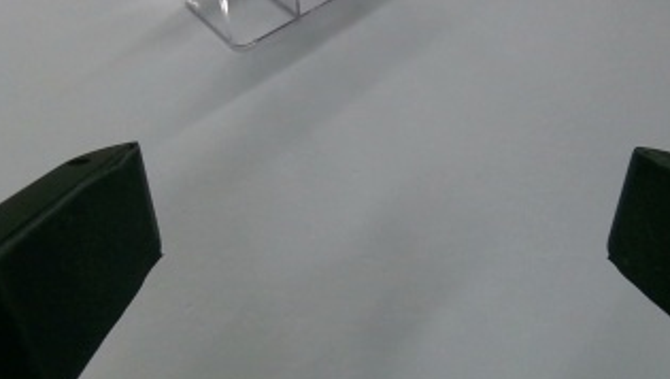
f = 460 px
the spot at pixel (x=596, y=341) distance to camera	17.5 cm
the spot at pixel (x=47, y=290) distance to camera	6.3 cm
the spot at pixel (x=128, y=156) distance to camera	8.1 cm
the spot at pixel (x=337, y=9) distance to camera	28.2 cm
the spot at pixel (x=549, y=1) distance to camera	28.9 cm
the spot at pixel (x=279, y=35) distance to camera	27.0 cm
